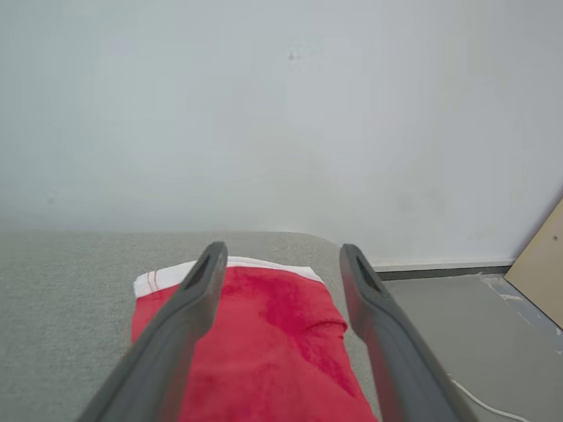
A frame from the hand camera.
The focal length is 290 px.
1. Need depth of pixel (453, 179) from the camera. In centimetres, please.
71.2 centimetres
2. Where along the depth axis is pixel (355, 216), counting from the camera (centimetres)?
71.0 centimetres
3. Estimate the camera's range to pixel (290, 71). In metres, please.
0.484 metres
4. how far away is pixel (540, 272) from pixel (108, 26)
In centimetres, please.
123.6 centimetres
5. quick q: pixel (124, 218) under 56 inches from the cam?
yes
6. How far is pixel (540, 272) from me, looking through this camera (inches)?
34.1 inches
